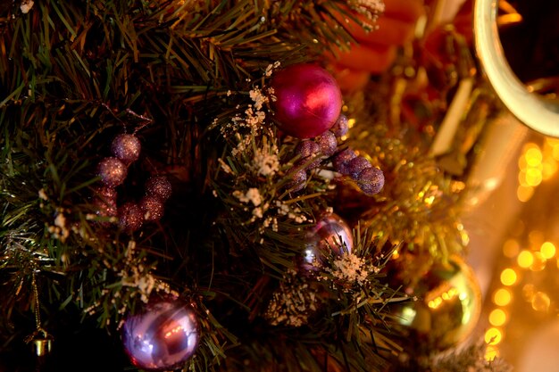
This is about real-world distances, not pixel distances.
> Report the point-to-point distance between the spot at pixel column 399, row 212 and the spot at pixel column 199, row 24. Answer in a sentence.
The actual distance between the spot at pixel column 399, row 212 and the spot at pixel column 199, row 24 is close to 22.9 cm.
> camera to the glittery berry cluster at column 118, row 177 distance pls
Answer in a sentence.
From the viewpoint of this photo, the glittery berry cluster at column 118, row 177 is 48.3 cm away.
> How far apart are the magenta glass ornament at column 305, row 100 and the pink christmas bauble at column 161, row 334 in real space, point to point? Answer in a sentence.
The actual distance between the magenta glass ornament at column 305, row 100 and the pink christmas bauble at column 161, row 334 is close to 18.5 cm.
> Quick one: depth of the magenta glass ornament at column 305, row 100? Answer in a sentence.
From the look of it, the magenta glass ornament at column 305, row 100 is 50.5 cm from the camera.
